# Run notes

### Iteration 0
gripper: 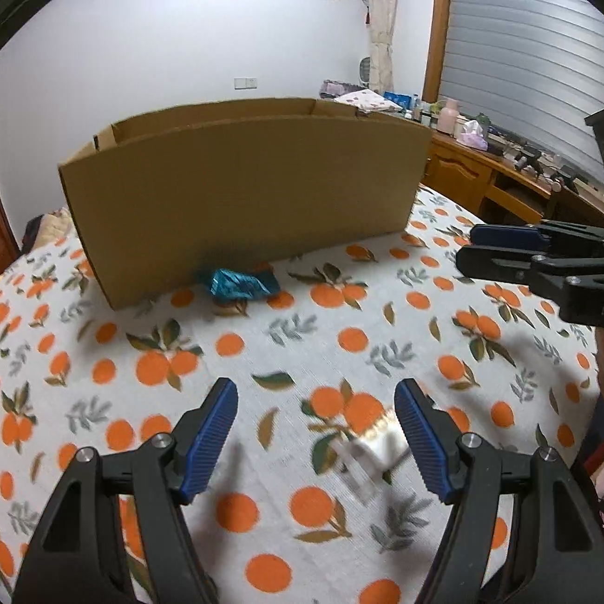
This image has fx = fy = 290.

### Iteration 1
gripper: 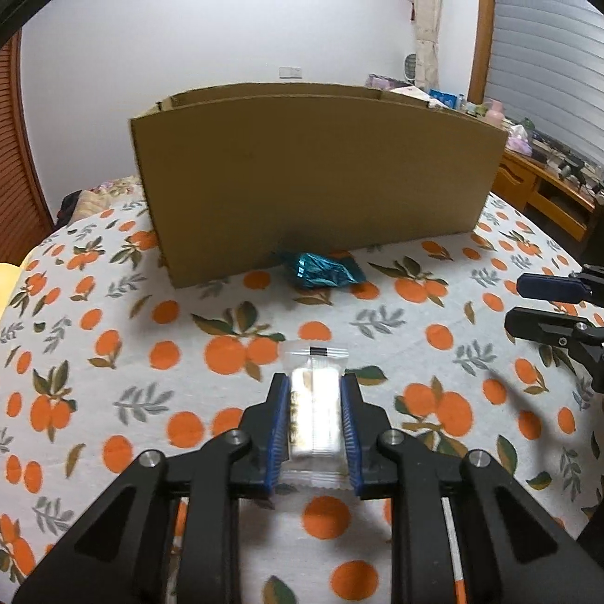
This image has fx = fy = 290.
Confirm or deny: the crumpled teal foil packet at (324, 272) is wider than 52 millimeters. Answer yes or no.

no

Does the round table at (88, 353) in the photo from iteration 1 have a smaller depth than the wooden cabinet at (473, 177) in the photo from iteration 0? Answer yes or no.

yes

